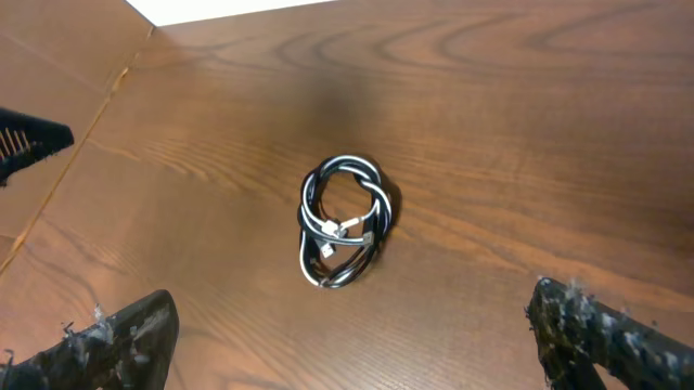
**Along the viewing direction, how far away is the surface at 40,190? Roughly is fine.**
I'd estimate 78cm.

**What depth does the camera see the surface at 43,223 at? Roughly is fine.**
Looks like 76cm.

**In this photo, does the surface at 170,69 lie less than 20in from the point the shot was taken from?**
no

